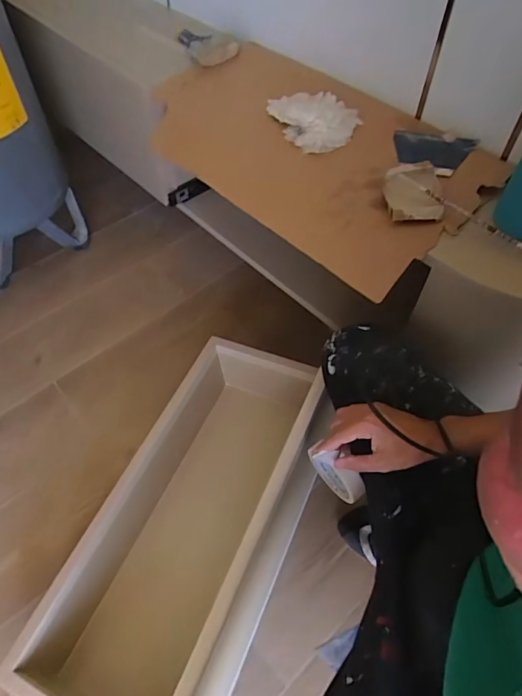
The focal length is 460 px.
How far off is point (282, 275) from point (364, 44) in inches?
18.59

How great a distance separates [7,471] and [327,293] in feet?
2.510

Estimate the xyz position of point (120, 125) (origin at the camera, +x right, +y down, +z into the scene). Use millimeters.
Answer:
(-322, -512, 1046)

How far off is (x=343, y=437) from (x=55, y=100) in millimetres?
1216

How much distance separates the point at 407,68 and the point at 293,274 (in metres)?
0.560

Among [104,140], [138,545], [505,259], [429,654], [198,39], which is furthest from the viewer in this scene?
[104,140]

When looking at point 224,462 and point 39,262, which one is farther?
point 39,262

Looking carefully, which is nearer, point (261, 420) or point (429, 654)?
point (429, 654)

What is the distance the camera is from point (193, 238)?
1264mm

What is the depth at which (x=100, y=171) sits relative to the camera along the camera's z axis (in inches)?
56.51

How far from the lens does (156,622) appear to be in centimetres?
84.7

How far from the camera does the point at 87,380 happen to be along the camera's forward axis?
1112mm

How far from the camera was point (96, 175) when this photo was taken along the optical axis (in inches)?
57.03

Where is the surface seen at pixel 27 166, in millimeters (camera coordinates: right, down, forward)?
(-552, -429, 1074)

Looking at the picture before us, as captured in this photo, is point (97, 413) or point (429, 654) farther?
point (97, 413)

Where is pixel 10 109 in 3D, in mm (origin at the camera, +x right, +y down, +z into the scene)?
(-540, -513, 980)

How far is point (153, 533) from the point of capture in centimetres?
89.5

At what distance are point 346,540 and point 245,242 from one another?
640mm

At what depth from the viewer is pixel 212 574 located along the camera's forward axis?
0.893 meters

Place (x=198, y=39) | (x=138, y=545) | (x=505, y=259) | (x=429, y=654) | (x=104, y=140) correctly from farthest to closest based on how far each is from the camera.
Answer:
(x=104, y=140) > (x=198, y=39) > (x=138, y=545) > (x=505, y=259) > (x=429, y=654)

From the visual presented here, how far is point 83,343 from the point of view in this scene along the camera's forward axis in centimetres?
115.1

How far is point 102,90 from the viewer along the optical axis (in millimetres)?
1028

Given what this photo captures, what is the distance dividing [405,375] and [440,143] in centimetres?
43.5
